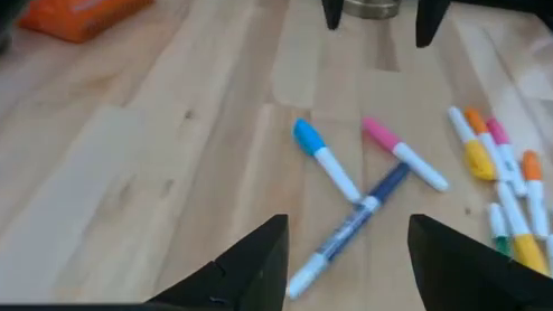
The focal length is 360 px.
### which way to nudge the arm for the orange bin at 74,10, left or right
left

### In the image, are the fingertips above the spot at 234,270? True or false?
True

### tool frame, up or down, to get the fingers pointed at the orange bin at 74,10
up

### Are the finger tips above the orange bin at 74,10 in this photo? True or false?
False

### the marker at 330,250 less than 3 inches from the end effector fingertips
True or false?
False

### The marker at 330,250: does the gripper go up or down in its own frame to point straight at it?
down

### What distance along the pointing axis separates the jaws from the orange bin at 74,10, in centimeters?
26.5

